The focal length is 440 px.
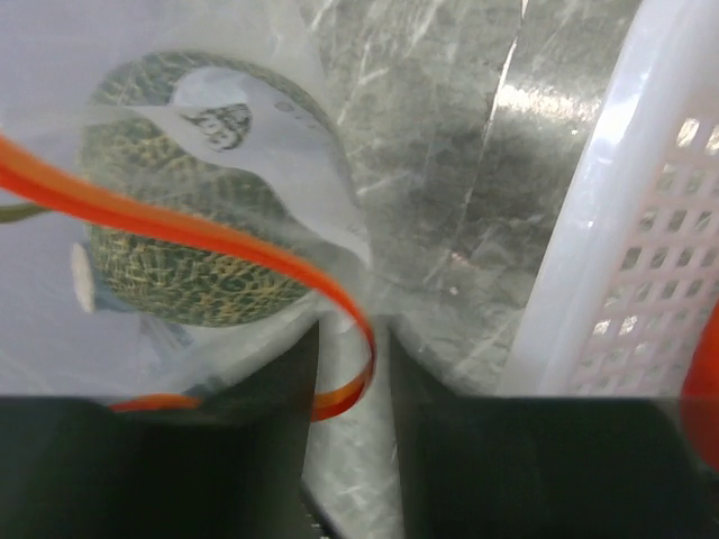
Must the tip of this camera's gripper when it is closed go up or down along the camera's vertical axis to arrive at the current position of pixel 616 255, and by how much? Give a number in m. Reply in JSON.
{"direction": "up", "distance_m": 0.021}

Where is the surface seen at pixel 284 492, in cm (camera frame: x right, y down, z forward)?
(-1.7, 4.5, 8.7)

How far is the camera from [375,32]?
0.29 m

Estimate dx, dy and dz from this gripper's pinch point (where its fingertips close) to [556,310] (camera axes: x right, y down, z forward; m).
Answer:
(0.052, -0.008, -0.039)

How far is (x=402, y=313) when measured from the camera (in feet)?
0.98

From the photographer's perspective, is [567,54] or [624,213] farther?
[567,54]

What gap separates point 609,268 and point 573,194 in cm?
2.0

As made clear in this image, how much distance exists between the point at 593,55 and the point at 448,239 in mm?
116

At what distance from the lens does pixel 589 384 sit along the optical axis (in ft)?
0.41

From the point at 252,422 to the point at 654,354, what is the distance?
0.13 m

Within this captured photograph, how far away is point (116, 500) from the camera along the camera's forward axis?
3.7 centimetres

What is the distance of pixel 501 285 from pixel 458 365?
5.9cm

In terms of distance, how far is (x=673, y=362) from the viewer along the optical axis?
0.483ft

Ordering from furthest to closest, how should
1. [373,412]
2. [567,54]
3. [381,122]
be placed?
1. [373,412]
2. [381,122]
3. [567,54]

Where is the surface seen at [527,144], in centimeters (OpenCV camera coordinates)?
(8.0, -6.2, 22.0)

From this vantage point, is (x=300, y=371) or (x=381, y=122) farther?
(x=381, y=122)

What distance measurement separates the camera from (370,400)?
332 mm

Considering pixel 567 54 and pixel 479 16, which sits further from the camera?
pixel 479 16

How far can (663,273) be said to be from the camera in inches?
4.79

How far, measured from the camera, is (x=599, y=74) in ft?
0.63

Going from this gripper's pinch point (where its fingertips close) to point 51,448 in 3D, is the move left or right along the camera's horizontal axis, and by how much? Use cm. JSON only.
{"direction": "left", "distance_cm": 1.8}

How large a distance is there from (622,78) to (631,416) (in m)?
0.09

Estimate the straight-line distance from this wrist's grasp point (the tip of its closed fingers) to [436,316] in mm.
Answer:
136

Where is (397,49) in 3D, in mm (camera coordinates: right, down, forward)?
(18, -136, 275)

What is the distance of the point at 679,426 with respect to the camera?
0.03 metres

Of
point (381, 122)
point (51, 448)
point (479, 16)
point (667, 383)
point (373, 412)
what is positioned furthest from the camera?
point (373, 412)

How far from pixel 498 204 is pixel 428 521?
0.20 m
